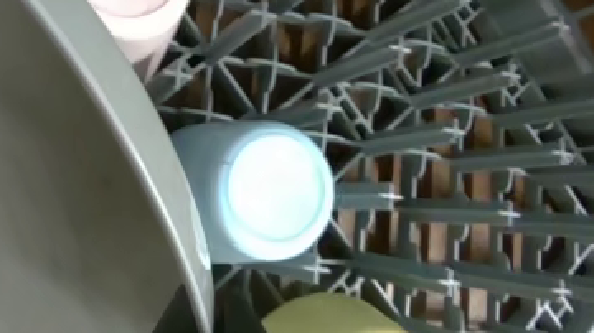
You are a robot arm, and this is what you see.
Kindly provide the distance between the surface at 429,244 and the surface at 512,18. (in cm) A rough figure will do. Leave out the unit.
17
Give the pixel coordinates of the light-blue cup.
271,188
